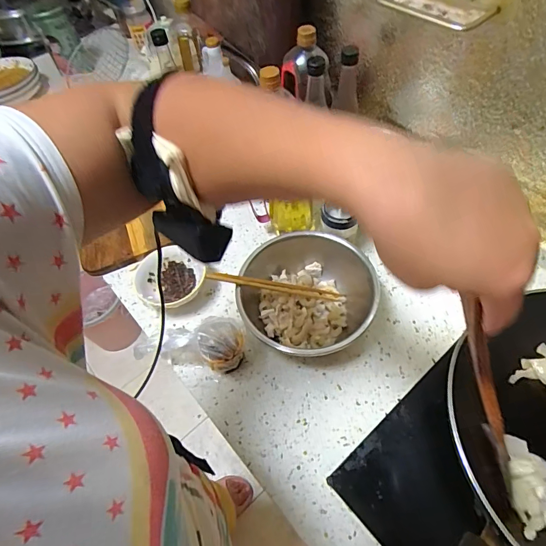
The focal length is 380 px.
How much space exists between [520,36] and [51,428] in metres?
0.674

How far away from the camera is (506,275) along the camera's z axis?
0.604 ft

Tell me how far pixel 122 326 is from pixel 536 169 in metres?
1.240

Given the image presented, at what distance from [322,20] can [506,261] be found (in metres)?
0.761

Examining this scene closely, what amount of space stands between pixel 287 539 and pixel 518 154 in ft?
3.765

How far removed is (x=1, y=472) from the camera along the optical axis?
178 millimetres

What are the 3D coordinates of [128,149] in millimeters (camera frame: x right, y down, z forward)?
(-97, -83, 258)

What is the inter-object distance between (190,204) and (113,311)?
1144mm

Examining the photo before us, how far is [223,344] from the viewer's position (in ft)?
1.837

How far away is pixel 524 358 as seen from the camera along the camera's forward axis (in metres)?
0.492

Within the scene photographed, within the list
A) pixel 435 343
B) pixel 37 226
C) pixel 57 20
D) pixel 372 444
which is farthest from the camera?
pixel 57 20

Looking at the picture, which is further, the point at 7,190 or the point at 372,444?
the point at 372,444

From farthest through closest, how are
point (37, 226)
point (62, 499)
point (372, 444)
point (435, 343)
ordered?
1. point (435, 343)
2. point (372, 444)
3. point (37, 226)
4. point (62, 499)

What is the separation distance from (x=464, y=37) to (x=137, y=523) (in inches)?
27.48

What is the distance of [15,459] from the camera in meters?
0.184

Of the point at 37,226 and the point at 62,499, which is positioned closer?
the point at 62,499

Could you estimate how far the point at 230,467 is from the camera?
1.223 meters

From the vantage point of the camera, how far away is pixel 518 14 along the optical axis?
1.636 ft

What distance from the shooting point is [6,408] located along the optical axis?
0.635 feet

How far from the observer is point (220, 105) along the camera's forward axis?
234 millimetres

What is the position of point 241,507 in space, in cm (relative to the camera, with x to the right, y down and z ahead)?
(-9.5, 70.9, 115.9)

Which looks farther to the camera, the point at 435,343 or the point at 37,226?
the point at 435,343

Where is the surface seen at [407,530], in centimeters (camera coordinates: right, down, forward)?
(16.4, 31.3, 46.7)
